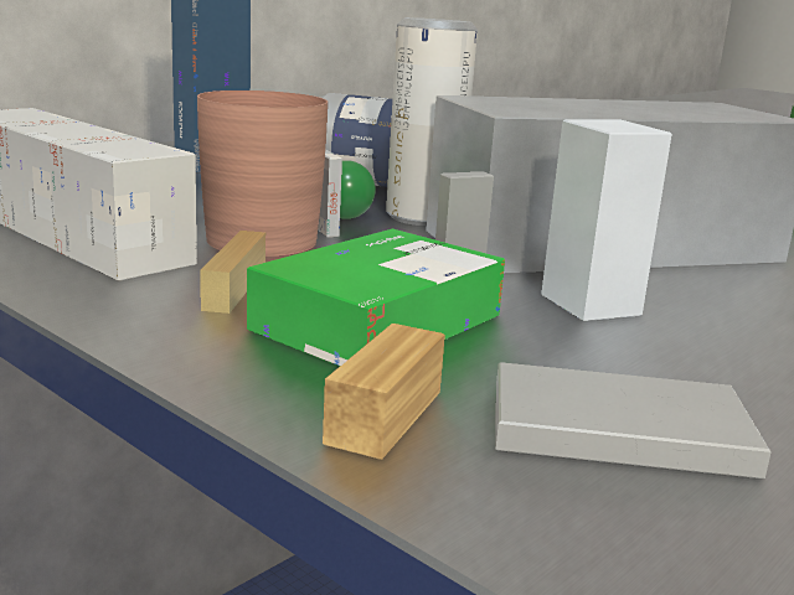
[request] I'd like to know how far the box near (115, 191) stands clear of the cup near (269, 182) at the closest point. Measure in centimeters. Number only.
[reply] 2.4
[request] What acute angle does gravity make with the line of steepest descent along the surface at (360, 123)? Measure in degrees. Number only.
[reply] 31
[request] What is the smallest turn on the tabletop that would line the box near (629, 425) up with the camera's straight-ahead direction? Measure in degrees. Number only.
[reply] 85
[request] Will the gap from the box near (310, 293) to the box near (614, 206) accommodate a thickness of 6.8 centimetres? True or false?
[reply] False
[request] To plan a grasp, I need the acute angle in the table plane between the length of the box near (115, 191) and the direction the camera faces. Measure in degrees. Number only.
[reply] 48
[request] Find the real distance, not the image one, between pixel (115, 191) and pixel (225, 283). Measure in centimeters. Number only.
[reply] 7.9
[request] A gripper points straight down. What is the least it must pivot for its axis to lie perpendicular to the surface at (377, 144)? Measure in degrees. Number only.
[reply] 83
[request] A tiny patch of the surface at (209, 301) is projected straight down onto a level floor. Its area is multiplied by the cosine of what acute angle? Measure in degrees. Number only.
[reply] 90
